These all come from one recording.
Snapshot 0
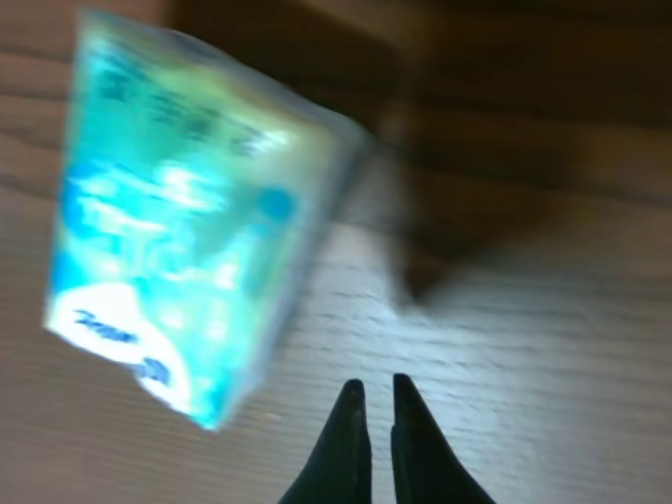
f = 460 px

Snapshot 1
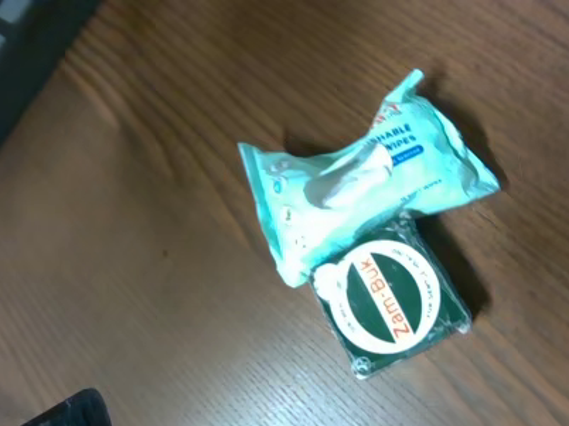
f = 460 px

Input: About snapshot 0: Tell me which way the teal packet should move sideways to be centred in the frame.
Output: right
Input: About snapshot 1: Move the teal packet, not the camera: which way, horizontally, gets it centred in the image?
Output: left
